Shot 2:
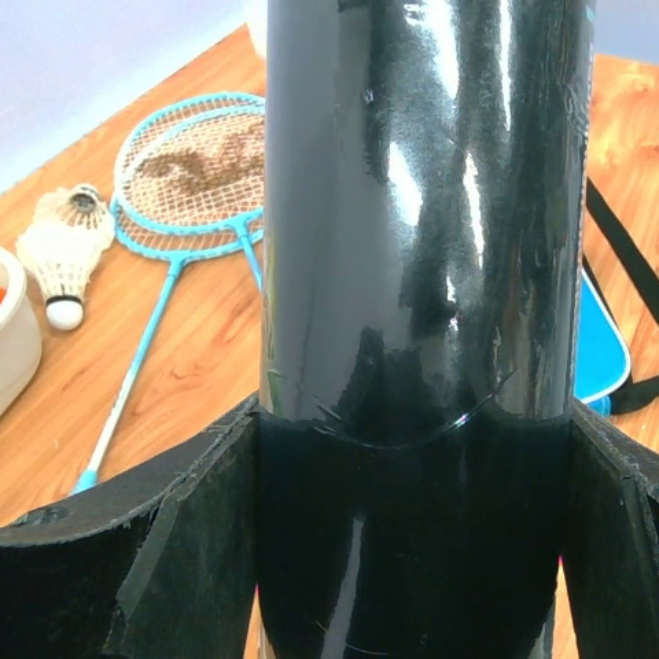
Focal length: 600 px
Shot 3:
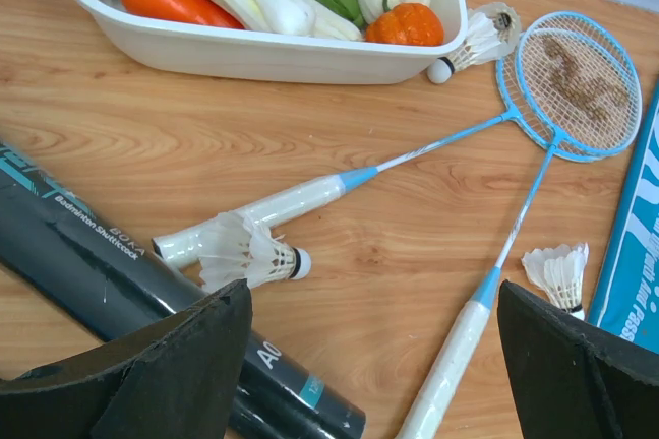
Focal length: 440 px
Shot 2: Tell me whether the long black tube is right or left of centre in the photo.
right
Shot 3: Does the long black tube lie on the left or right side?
left
